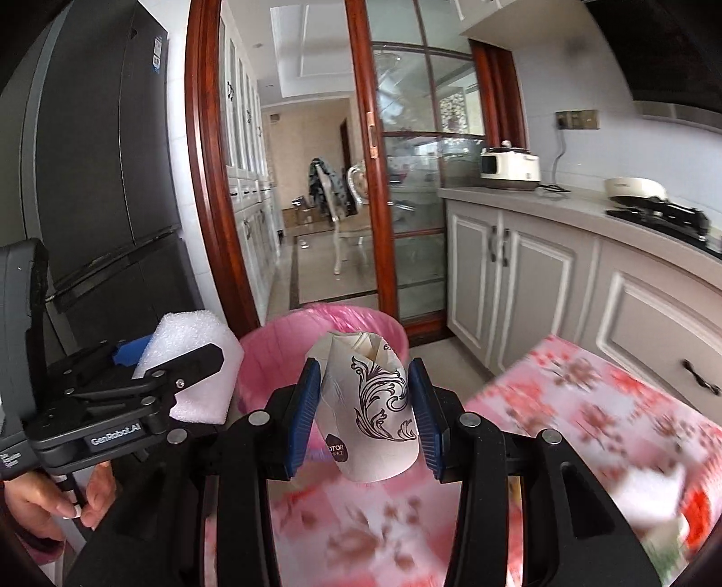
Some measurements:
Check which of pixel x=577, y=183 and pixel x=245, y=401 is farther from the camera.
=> Pixel x=577, y=183 is more distant.
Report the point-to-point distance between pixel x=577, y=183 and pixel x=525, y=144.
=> Roughly 0.383 m.
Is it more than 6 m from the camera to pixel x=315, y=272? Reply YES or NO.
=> NO.
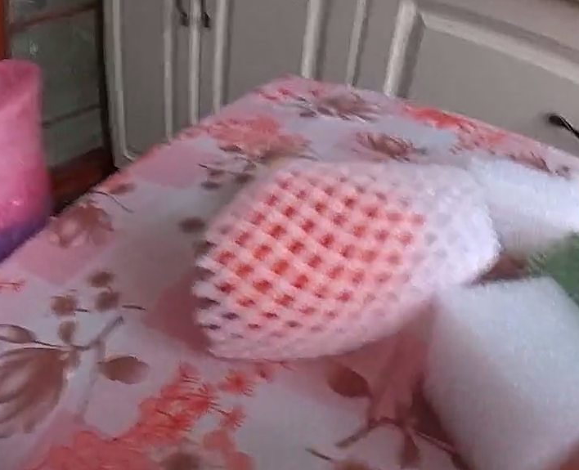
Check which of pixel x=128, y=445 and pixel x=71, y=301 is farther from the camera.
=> Pixel x=71, y=301 is more distant.
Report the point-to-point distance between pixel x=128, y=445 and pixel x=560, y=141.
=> Roughly 0.617 m.
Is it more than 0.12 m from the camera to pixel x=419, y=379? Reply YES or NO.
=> YES.
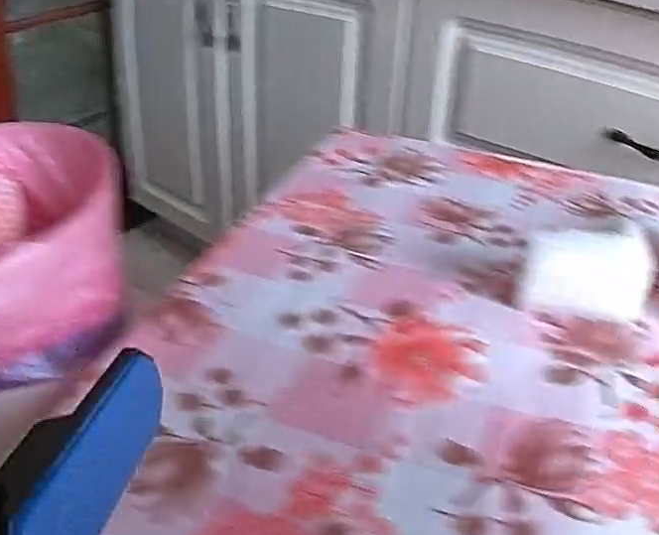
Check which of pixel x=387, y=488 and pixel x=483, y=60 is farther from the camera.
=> Pixel x=483, y=60 is more distant.
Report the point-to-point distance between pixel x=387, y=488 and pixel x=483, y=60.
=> Roughly 0.619 m.
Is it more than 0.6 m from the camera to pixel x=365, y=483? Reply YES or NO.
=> NO.
